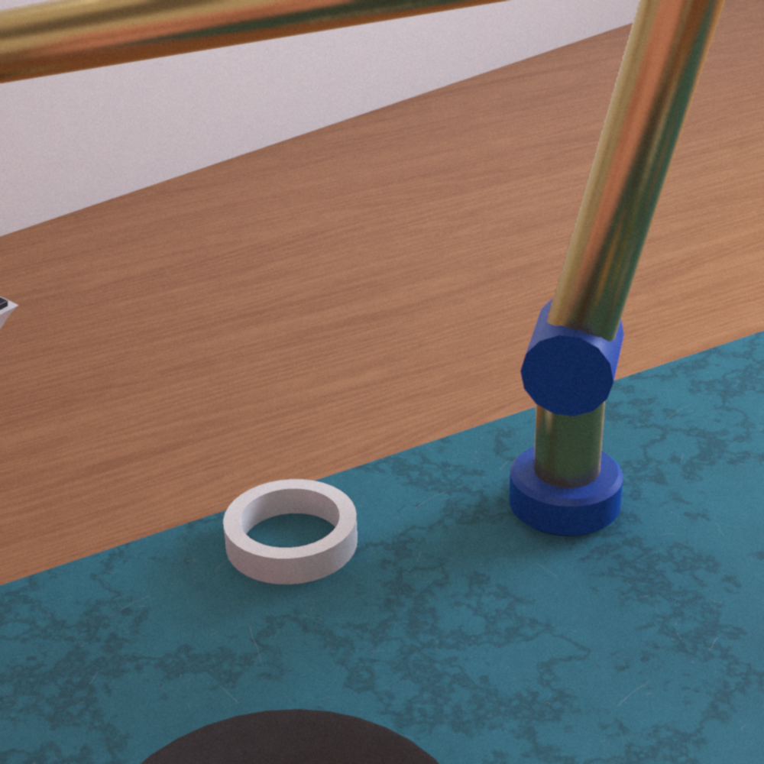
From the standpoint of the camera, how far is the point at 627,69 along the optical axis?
85.3cm

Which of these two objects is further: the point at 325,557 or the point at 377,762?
the point at 325,557

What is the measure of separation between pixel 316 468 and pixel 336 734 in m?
1.37

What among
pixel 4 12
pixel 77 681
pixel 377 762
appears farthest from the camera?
pixel 4 12

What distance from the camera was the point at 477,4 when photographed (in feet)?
2.83

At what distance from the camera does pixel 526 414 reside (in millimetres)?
1173

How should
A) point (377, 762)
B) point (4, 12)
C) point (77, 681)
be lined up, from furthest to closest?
point (4, 12) > point (77, 681) > point (377, 762)

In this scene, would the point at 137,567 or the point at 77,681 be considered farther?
the point at 137,567

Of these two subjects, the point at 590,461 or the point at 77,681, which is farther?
the point at 590,461

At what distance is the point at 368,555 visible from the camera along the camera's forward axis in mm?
1005

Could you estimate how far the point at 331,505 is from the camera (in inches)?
40.54

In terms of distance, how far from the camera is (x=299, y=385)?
2424 millimetres

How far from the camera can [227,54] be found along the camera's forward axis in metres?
3.30

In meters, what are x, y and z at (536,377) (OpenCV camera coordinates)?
(0.112, -0.003, 0.960)

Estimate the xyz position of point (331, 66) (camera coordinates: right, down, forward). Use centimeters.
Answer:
(-13.6, -84.7, 355.4)

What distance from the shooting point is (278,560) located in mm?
966

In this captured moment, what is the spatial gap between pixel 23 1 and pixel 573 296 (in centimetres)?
226.4

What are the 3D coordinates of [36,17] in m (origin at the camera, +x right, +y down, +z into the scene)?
(-0.245, -0.258, 0.940)

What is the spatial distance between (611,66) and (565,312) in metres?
3.25

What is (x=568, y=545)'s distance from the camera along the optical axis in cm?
100.9

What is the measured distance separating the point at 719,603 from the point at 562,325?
0.23 m

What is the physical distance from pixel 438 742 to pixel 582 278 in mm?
329

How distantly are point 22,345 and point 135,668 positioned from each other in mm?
1777
